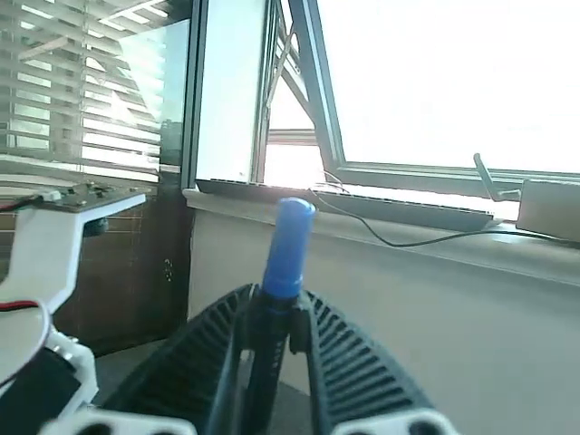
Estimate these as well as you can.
[request] From the camera, how far is the spot at pixel (497, 54), in centimeters?
[reply] Around 65.9 cm.
[request] Depth of the spot at pixel (227, 286) from the viewer, in centimeters?
[reply] Around 68.0 cm.
[request] Looking at this photo, would you say the spot at pixel (470, 171) is nearer to the camera than the spot at pixel (497, 214)?
[reply] No.
[request] How do the spot at pixel (496, 258) and the spot at pixel (532, 153) compare, which is closer to the camera?
[reply] The spot at pixel (496, 258).
[request] Judging from the image, how far is the spot at pixel (497, 214) from the spot at pixel (496, 258), in centimeters?
[reply] Around 5.8 cm.
